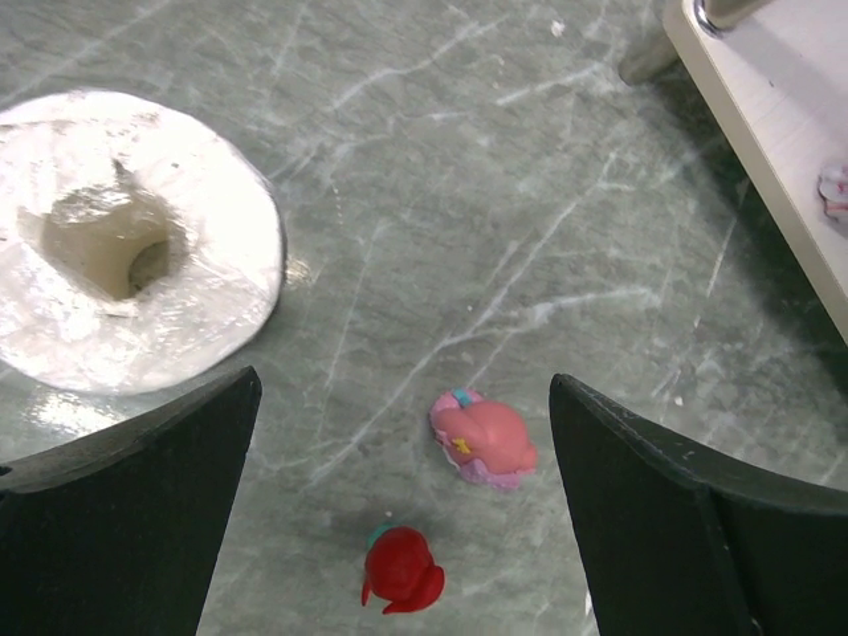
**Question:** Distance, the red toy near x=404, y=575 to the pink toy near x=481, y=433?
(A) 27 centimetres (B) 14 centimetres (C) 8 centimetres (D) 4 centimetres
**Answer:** C

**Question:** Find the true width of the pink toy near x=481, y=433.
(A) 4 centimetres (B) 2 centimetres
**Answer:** A

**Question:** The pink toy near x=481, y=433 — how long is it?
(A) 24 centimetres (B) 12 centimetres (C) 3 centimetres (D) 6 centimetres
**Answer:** D

